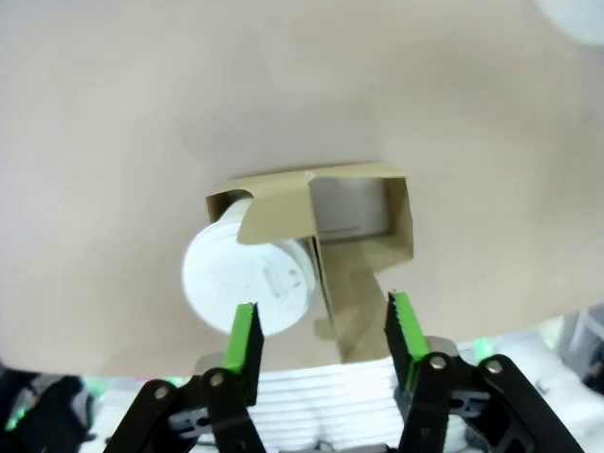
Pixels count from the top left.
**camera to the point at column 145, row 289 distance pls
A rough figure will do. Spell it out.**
sixteen inches

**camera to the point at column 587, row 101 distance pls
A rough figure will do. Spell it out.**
fourteen inches

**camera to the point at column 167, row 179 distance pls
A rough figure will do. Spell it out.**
fifteen inches

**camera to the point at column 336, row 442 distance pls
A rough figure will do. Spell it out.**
twenty-seven inches

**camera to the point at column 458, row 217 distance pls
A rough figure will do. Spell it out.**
sixteen inches

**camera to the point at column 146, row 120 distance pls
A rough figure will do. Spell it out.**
fourteen inches

